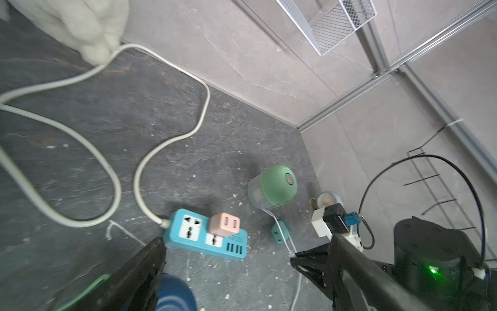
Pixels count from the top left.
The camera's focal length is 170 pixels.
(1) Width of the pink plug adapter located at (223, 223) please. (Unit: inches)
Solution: ~2.1 in
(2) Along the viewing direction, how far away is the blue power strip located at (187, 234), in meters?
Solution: ~0.285 m
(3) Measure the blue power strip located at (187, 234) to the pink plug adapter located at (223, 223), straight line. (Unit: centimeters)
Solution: ~6.1 cm
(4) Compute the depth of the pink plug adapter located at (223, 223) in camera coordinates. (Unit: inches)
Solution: ~11.4 in
